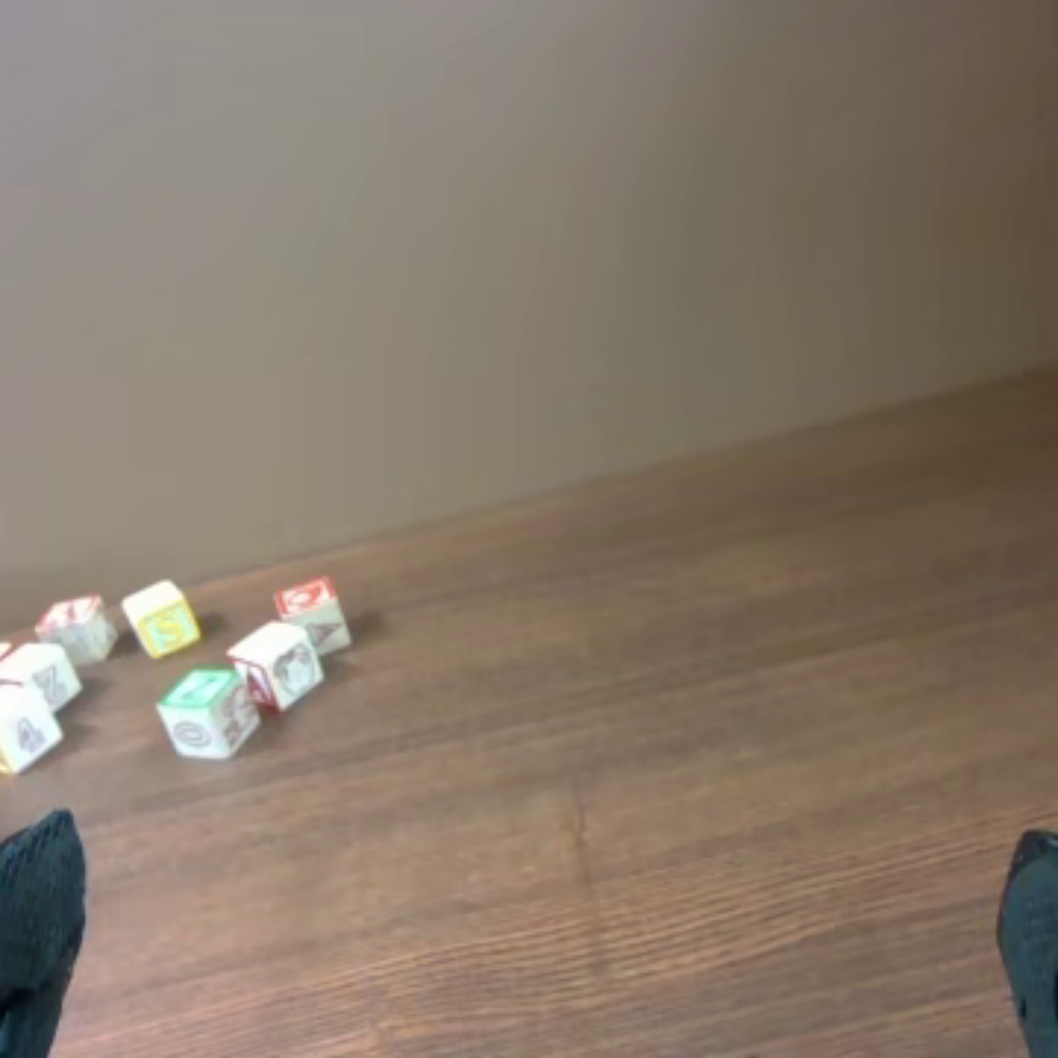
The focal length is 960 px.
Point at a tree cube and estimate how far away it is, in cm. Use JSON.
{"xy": [210, 715], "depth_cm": 42.9}
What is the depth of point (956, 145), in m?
0.58
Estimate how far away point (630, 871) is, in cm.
33.2
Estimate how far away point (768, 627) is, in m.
0.45
